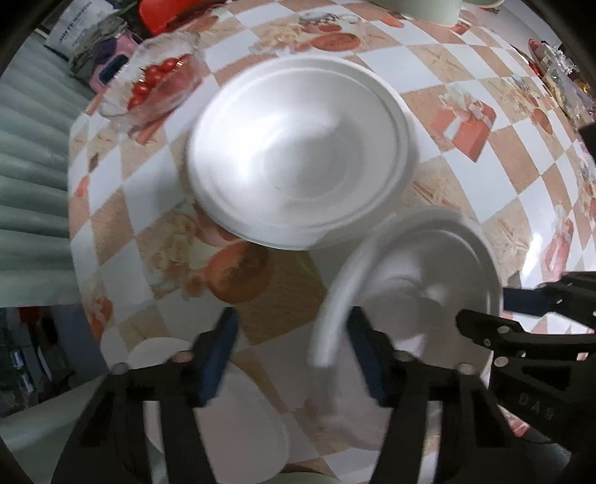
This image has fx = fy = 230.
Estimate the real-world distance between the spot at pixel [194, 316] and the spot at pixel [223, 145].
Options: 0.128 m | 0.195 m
0.128 m

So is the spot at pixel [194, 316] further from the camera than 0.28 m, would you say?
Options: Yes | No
No

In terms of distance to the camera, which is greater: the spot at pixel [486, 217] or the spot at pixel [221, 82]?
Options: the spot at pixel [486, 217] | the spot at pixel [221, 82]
the spot at pixel [221, 82]

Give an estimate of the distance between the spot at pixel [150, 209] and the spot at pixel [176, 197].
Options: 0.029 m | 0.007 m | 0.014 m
0.029 m

